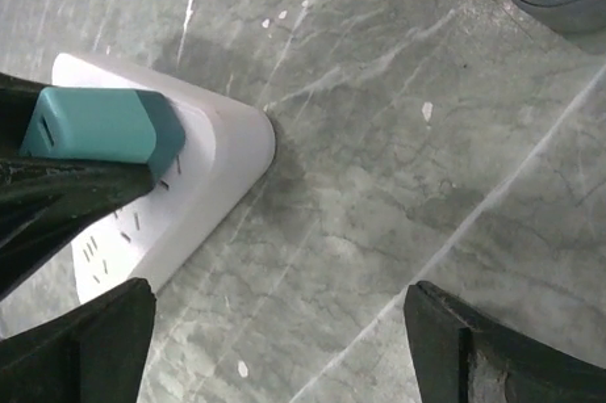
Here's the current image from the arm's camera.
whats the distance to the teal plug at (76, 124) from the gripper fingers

Distance from the claw tips to the teal plug at (76, 124) is estimated at 8.6 cm.

